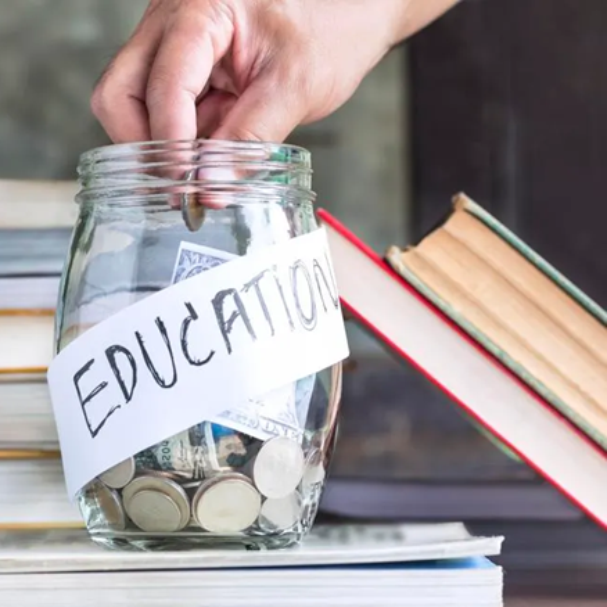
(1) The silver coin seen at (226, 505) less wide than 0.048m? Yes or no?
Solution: yes
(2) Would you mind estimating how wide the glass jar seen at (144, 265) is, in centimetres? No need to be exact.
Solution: My estimate is 10cm.
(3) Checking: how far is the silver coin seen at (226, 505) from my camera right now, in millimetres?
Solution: Roughly 663mm.
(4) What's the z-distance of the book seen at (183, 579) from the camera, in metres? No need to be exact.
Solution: 0.65m from the camera.
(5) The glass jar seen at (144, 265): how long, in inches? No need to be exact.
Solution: Somewhere around 6in.
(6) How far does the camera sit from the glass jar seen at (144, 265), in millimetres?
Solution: Around 692mm.
